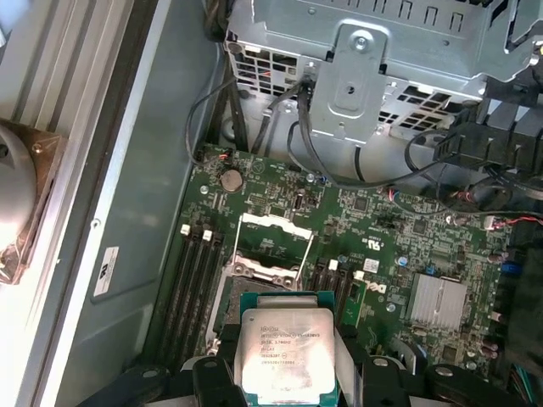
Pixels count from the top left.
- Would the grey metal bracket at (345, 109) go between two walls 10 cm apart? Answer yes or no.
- Yes
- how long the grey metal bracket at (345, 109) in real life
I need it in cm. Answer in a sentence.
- Tip to tip, the grey metal bracket at (345, 109) measures about 8.5 cm.
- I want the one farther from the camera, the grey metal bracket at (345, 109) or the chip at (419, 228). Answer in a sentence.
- Checking the grey metal bracket at (345, 109) against the chip at (419, 228), the farther from the camera turns out to be the chip.
